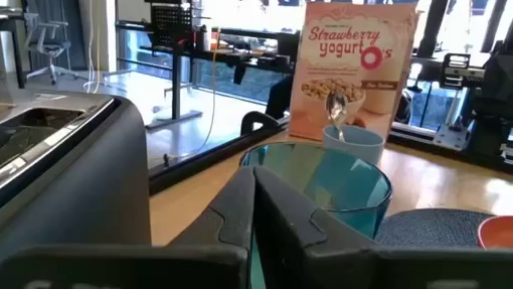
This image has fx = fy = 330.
- How far left or right, up or down, and forward or back must the fingertips move to reach the bowl at <506, 232>?
- right 0.326 meters, down 0.197 meters, forward 0.217 meters
- What left-right shift would put the TCP in line with the metal spoon at <336, 99>?
- right 0.153 meters
- Compute the distance along the gripper's forward axis from the finger tips to the metal spoon at <336, 99>.
- ~0.347 meters
